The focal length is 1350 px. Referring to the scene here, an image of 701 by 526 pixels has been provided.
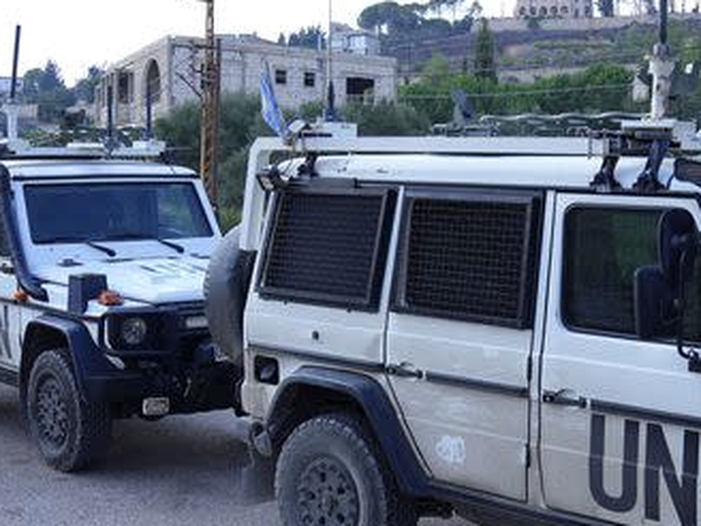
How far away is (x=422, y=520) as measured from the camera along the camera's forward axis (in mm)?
7394

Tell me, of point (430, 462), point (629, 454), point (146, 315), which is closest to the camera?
point (629, 454)

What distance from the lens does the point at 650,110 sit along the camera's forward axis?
226 inches

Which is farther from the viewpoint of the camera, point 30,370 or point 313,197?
point 30,370

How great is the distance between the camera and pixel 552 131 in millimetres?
6236

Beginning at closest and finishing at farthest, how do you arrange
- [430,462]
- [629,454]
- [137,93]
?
[629,454] < [430,462] < [137,93]

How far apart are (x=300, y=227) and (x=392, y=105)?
44306 millimetres

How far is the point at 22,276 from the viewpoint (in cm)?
961

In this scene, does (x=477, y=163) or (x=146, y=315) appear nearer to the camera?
(x=477, y=163)

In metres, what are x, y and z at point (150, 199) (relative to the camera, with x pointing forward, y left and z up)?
(10.64, 1.50, 0.47)

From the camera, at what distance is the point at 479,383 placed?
548 cm

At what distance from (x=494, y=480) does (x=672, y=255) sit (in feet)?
4.51

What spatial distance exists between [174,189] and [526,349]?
5.90m

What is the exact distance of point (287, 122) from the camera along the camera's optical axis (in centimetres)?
729

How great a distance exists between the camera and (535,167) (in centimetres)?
542

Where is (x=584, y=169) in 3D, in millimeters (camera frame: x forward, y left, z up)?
(5230, -912, 366)

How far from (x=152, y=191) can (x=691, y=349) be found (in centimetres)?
668

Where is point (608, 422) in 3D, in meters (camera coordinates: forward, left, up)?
(4.96, -0.96, -0.59)

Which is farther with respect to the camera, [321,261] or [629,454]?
[321,261]

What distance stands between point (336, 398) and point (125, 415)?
10.1ft

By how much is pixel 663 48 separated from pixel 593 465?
1956 millimetres

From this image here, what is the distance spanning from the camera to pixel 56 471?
30.3 ft

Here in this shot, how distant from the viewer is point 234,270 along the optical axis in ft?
23.4
